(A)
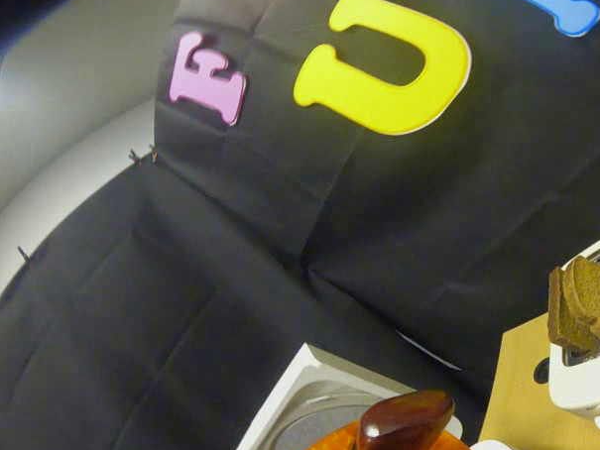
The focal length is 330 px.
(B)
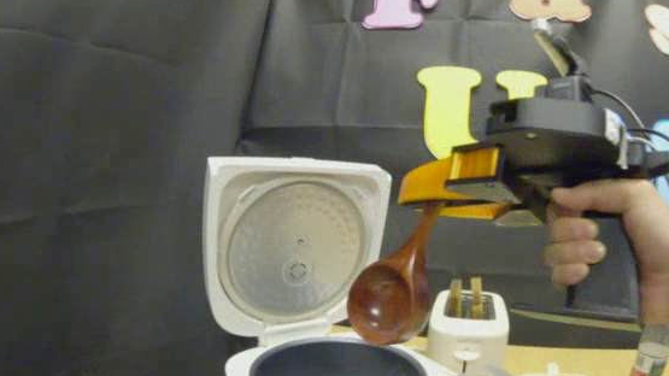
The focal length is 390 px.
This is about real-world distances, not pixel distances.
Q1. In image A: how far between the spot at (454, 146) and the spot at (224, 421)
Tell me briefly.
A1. Close to 34.3 in.

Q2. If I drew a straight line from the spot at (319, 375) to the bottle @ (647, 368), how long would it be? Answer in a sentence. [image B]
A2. I'd say 22.2 in.

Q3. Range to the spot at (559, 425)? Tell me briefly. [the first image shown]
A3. Around 10.1 in.

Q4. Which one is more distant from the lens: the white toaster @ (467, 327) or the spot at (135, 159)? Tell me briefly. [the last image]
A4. Probably the spot at (135, 159).

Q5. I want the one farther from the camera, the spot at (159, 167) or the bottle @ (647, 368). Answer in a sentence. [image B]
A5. The spot at (159, 167) is more distant.

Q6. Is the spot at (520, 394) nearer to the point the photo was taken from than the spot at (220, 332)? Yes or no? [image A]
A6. Yes.

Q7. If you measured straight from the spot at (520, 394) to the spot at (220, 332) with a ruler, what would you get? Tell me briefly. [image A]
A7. Somewhere around 29.5 in.

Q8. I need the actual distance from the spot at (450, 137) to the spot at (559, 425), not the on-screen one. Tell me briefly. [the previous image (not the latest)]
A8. roughly 22.5 in

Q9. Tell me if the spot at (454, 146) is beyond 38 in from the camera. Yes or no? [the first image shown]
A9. No.

